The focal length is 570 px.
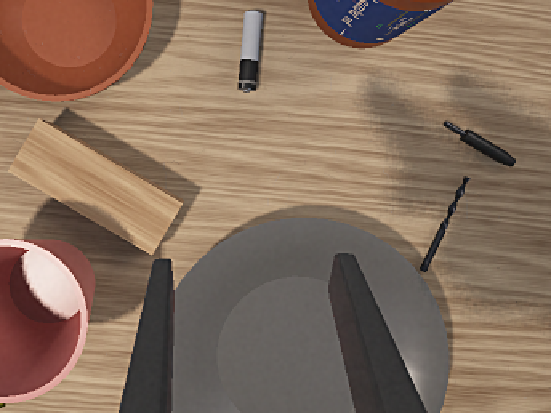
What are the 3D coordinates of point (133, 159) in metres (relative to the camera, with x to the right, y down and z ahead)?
(-0.083, -0.028, 0.322)

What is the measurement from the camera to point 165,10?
319mm

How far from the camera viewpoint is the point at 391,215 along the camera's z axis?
1.136 ft

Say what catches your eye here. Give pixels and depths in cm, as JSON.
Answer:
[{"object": "block", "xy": [95, 186], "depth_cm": 29.3}, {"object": "bowl", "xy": [53, 2], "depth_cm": 30.5}, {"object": "plate", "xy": [289, 364], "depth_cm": 34.0}, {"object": "battery", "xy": [250, 52], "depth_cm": 31.7}, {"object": "cup", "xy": [7, 317], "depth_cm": 30.1}]

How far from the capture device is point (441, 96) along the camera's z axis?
0.345m

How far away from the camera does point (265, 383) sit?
339 millimetres

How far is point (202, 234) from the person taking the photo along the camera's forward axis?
0.331 meters

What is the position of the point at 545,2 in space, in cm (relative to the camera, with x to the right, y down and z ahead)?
(15.8, -12.1, 35.0)

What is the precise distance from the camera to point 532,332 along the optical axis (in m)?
0.364

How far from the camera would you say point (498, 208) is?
35.5 centimetres

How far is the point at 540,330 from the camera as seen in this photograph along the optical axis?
0.365 m
